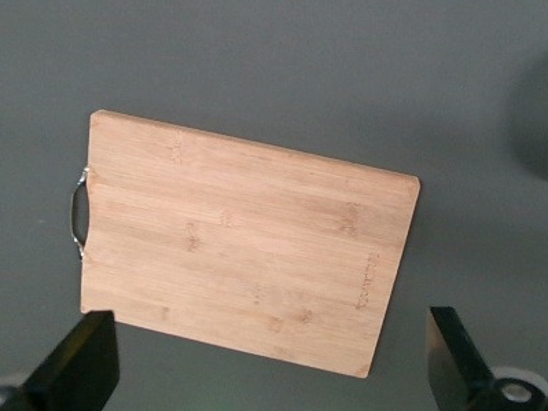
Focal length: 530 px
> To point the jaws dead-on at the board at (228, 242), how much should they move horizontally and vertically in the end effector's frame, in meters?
0.072 meters left and 0.076 meters down.
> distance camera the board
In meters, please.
About 0.550 meters.
